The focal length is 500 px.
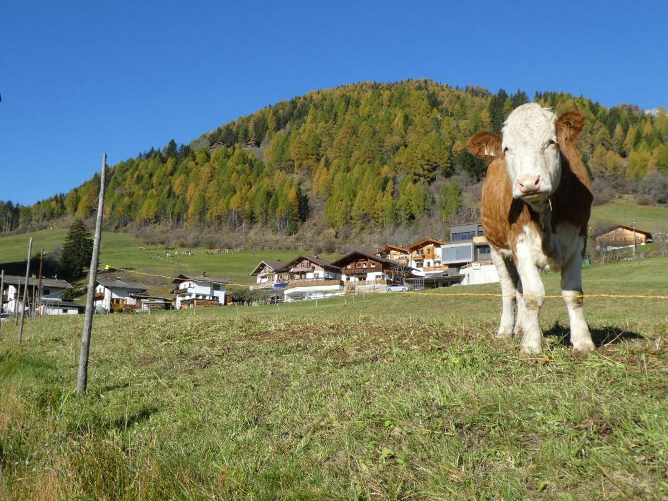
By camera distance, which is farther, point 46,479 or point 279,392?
point 279,392

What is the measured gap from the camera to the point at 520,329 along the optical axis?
844cm

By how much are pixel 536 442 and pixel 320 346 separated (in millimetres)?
5706

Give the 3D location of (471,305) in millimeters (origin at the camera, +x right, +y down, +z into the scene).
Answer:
(9463, 3782, 34688)

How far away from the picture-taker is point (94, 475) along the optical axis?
4.51 m

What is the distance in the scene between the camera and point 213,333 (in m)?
13.0

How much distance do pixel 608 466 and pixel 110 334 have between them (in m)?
16.1

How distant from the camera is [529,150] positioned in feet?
18.9

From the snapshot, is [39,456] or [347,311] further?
[347,311]

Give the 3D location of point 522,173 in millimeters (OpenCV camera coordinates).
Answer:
(2109, -854, 5613)

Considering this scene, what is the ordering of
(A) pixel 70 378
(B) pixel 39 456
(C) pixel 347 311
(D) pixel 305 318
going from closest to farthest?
(B) pixel 39 456 < (A) pixel 70 378 < (D) pixel 305 318 < (C) pixel 347 311

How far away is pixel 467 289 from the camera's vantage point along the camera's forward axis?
4584cm

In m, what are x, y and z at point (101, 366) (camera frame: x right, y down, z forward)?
(-4.79, 2.39, 10.38)

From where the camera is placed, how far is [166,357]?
1027 cm

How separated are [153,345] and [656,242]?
281 ft

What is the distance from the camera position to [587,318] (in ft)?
47.1

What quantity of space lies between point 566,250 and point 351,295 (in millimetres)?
51129

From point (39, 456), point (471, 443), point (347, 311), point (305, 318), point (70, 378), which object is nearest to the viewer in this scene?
point (471, 443)

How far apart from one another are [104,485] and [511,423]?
3.44 metres

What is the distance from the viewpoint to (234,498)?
3648 millimetres

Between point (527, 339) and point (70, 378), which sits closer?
point (527, 339)

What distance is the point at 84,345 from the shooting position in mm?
8383

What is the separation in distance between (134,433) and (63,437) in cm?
82
